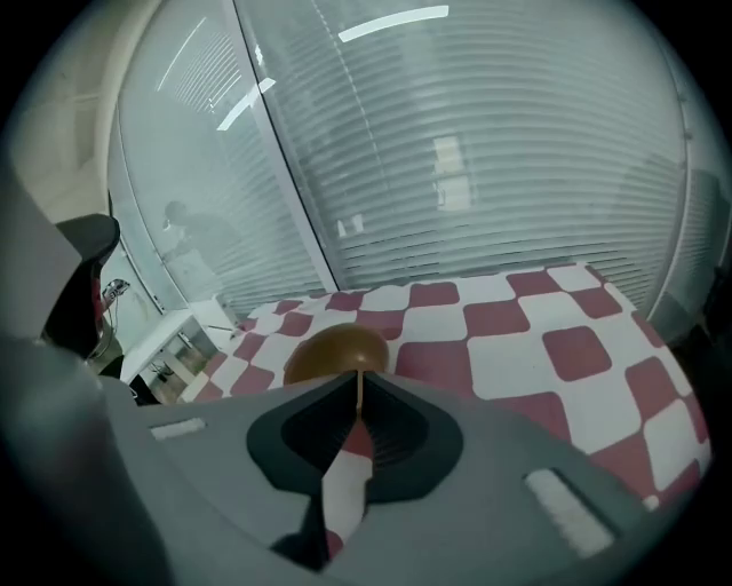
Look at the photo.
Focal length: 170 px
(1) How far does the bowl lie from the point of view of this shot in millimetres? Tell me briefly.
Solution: Around 200 mm.
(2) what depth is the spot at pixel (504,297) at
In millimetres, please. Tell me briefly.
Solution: Close to 216 mm.
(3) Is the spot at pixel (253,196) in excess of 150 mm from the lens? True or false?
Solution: True.
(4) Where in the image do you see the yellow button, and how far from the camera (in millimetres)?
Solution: I don't see a yellow button.
